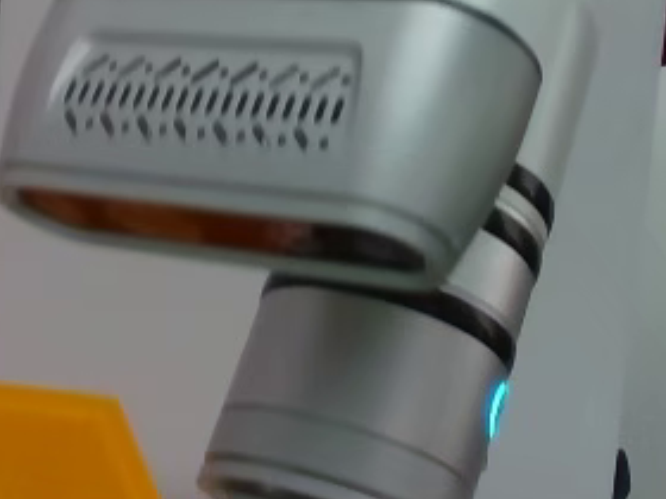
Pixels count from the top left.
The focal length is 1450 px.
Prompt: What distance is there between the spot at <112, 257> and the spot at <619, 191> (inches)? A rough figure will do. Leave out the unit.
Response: 12

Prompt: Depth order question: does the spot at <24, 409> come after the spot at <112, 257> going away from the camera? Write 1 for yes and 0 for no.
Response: 0

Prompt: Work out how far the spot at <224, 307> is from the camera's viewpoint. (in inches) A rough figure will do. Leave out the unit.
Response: 34

